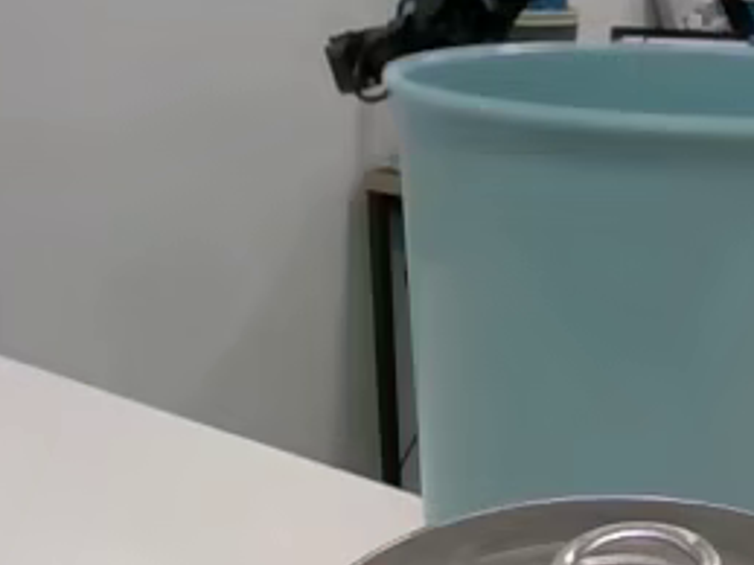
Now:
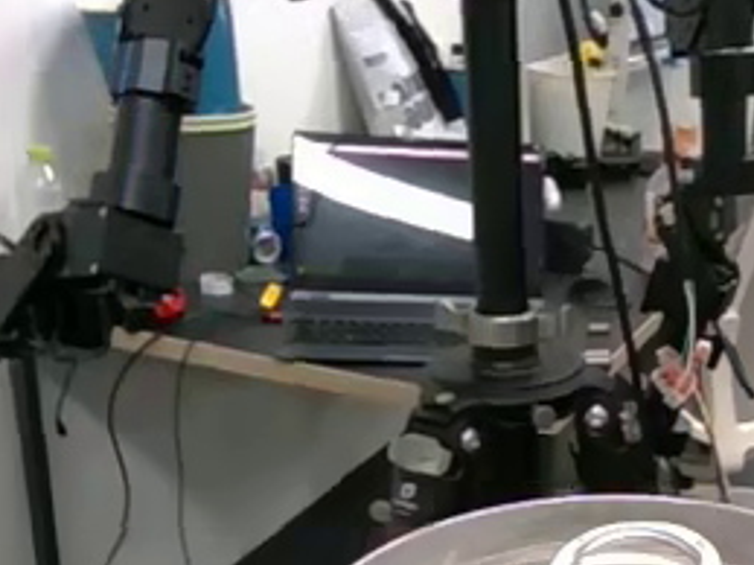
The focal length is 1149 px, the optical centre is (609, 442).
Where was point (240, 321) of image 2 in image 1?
hidden
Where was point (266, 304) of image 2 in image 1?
hidden
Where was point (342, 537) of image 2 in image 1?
hidden
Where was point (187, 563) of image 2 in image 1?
hidden
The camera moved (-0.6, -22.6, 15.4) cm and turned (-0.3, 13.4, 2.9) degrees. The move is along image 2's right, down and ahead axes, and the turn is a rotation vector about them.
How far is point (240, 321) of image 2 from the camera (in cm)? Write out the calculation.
Same point in image 1: hidden, so can't triangulate
Estimated depth ≈ 152.0 cm
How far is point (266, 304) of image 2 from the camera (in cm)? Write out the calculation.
Same point in image 1: hidden, so can't triangulate
Estimated depth ≈ 157.1 cm
